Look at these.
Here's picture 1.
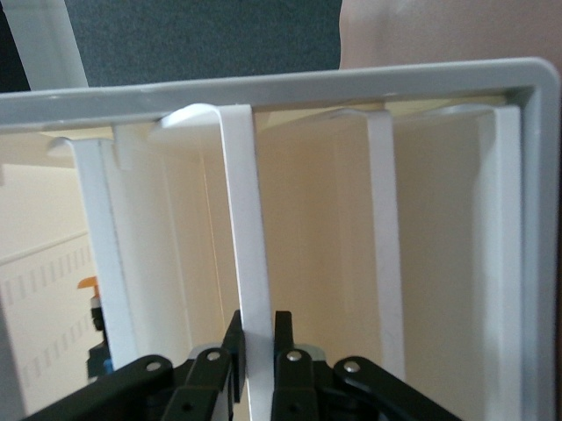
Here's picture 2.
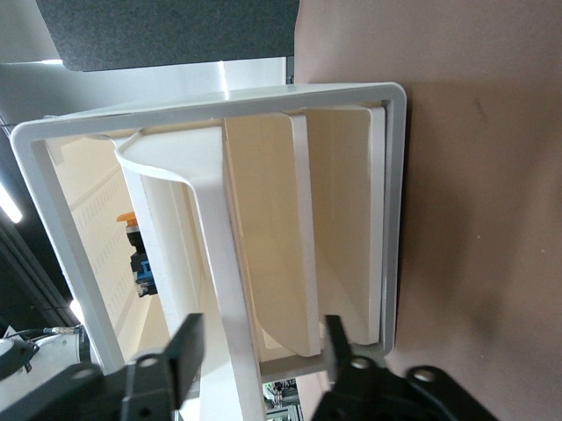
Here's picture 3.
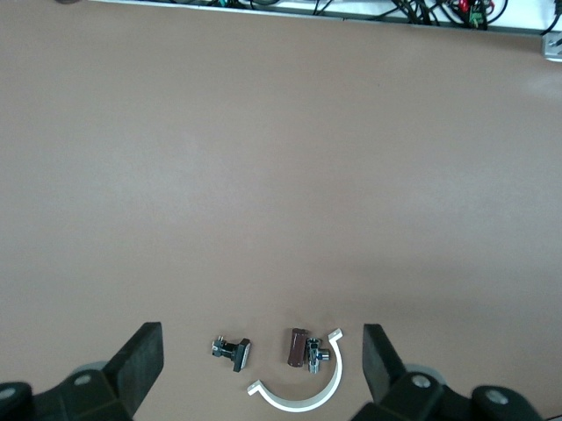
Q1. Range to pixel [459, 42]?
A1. 24.8 inches

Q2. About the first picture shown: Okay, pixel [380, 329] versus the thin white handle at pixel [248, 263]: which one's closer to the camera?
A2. the thin white handle at pixel [248, 263]

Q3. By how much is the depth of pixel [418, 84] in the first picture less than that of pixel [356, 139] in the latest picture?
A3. 18.7 inches

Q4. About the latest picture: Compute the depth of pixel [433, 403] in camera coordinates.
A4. 3.8 inches

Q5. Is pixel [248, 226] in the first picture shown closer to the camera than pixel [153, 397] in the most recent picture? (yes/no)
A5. yes

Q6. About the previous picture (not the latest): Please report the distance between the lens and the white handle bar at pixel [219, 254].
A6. 7.2 inches

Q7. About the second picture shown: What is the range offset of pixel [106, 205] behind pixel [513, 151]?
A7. 7.2 inches

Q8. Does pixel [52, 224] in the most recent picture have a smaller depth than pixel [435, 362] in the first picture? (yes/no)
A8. no

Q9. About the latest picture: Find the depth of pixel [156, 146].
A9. 24.5 inches

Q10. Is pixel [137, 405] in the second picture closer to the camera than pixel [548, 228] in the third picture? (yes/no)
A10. yes

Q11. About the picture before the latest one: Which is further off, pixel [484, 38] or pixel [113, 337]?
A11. pixel [113, 337]

